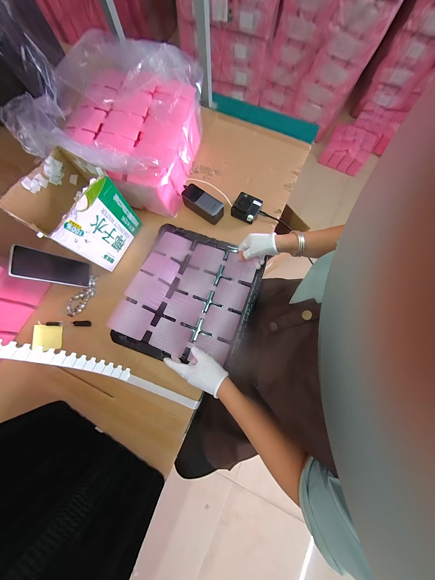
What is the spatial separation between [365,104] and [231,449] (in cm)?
264.9

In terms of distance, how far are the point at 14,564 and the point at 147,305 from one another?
386 mm

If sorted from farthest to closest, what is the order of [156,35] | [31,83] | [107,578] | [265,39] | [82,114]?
[156,35] > [265,39] > [31,83] > [82,114] > [107,578]

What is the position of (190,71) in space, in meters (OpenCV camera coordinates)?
(-0.077, -0.621, 0.530)

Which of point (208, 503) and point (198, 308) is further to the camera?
point (208, 503)

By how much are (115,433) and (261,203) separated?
74.1cm

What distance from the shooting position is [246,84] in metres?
1.494

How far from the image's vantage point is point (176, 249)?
0.556m

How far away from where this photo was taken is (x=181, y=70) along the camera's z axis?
0.509m

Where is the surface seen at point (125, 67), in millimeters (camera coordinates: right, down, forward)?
(-280, -675, 565)

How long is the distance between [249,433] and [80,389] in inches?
17.19

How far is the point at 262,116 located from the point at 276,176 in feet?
1.012

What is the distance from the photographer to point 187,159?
46.4 centimetres

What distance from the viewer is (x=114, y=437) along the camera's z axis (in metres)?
0.457

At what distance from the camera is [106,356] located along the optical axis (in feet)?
1.596

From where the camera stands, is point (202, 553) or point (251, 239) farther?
point (202, 553)

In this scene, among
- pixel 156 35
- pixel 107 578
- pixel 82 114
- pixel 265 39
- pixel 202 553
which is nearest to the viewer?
pixel 107 578

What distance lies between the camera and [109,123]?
479 mm

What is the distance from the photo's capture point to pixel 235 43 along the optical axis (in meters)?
1.254

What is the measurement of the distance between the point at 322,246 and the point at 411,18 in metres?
2.029

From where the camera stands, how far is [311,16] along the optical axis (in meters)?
1.254

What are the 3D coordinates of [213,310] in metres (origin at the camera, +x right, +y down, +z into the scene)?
(-0.010, 0.055, 0.510)

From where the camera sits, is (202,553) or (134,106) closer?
(134,106)
